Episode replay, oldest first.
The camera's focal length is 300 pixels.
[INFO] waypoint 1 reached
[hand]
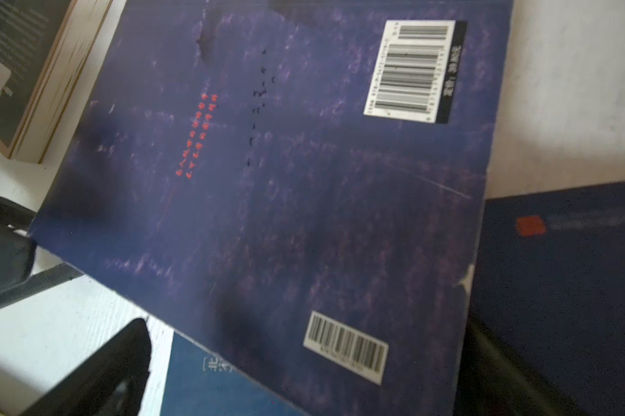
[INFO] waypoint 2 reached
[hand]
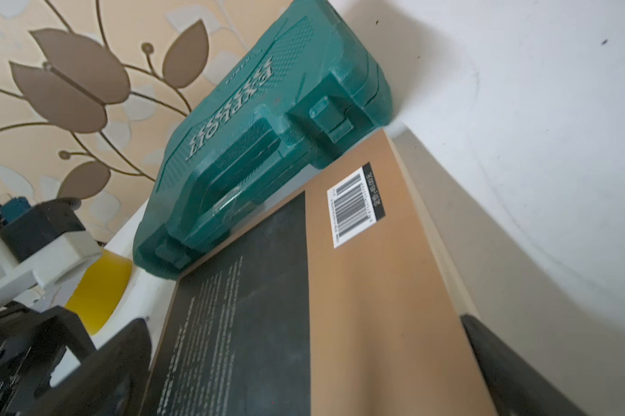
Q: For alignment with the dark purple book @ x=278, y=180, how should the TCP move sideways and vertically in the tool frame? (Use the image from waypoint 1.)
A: Left 0.8 centimetres / up 2.9 centimetres
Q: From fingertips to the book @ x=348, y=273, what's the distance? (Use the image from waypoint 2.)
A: 4.6 centimetres
